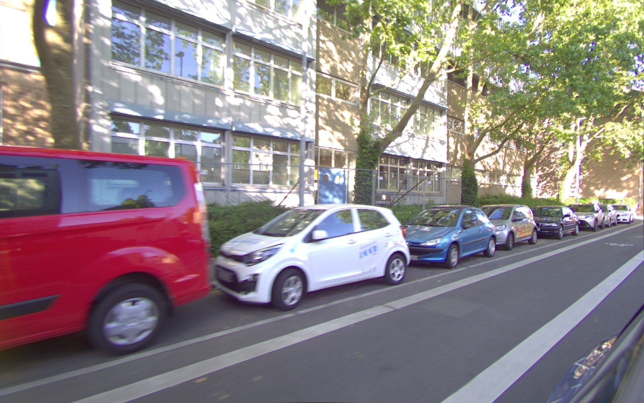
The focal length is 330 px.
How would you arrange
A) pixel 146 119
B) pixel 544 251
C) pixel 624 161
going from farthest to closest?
pixel 624 161, pixel 146 119, pixel 544 251

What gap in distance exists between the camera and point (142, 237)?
348 cm

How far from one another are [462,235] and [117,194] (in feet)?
23.8

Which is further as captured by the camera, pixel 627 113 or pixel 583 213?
pixel 627 113

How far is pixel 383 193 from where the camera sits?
18.7 meters

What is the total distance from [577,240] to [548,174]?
35898mm

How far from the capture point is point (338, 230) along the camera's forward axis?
5958 millimetres

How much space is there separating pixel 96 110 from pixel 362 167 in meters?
9.40

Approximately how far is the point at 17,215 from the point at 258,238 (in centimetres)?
277

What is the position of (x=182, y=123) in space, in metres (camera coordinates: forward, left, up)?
(12.39, 5.03, 2.65)

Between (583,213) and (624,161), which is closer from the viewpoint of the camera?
(583,213)

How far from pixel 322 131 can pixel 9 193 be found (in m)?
15.3

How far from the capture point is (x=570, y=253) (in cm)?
973

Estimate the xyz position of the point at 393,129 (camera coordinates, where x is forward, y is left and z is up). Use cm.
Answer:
(1400, -318, 275)

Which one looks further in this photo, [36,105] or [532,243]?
[36,105]

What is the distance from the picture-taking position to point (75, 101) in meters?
7.18

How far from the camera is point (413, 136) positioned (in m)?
21.8

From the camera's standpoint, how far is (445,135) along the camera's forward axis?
2439 centimetres

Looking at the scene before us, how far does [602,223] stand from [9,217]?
83.9ft

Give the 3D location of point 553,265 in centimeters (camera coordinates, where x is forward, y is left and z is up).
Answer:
(784, -556, -154)

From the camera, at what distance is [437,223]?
8251mm

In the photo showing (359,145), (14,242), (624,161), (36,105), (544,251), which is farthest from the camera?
(624,161)

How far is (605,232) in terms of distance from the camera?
16.1 meters
